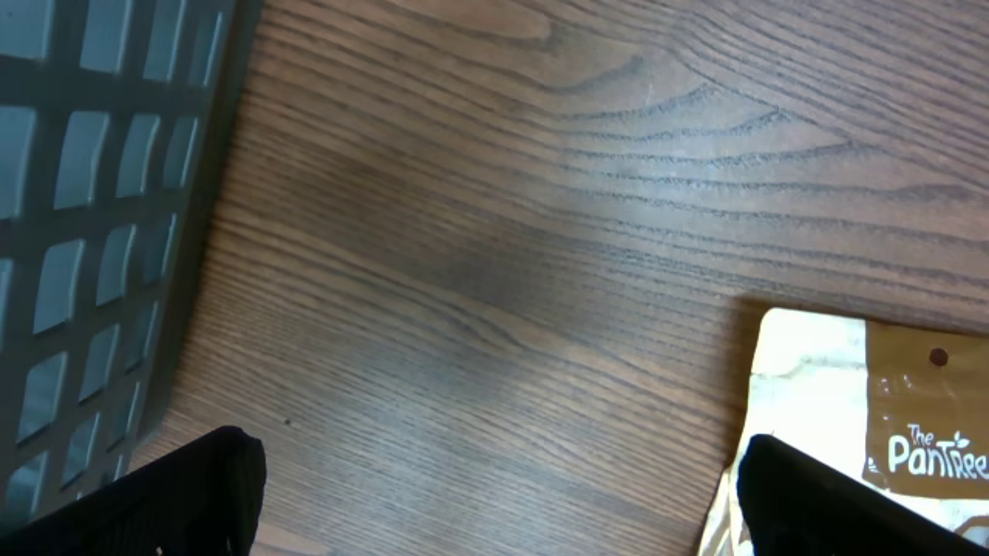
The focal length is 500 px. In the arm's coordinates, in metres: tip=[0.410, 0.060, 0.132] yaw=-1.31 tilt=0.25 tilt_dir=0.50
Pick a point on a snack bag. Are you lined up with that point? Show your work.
Snack bag: pixel (870, 388)
Spot straight below the gripper: (512, 288)
Error right in the image ≈ 0.159 m
Error up in the image ≈ -0.037 m
Image right, in the arm's axes = (cos(yaw), sin(yaw)) = (cos(-1.31), sin(-1.31)) = (0.258, -0.966)
Image up, in the arm's axes = (-sin(yaw), cos(yaw)) = (0.966, 0.258)
Move = error right * image right + error up * image up = 0.159 * (0.258, -0.966) + (-0.037) * (0.966, 0.258) = (0.005, -0.163) m
Target = tip + move = (0.410, 0.060) + (0.005, -0.163) = (0.415, -0.103) m
Distance to move = sqrt(0.005^2 + (-0.163)^2) = 0.163 m
Lined up (within 0.02 m)? 0.163 >= 0.02, so no
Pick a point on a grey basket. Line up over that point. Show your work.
Grey basket: pixel (121, 68)
Spot straight below the gripper: (512, 288)
Error right in the image ≈ -0.103 m
Error up in the image ≈ 0.079 m
Image right, in the arm's axes = (cos(yaw), sin(yaw)) = (cos(-1.31), sin(-1.31)) = (0.258, -0.966)
Image up, in the arm's axes = (-sin(yaw), cos(yaw)) = (0.966, 0.258)
Move = error right * image right + error up * image up = -0.103 * (0.258, -0.966) + 0.079 * (0.966, 0.258) = (0.050, 0.120) m
Target = tip + move = (0.410, 0.060) + (0.050, 0.120) = (0.460, 0.180) m
Distance to move = sqrt(0.050^2 + 0.120^2) = 0.130 m
Lined up before moving (within 0.02 m)? 0.130 >= 0.02, so no
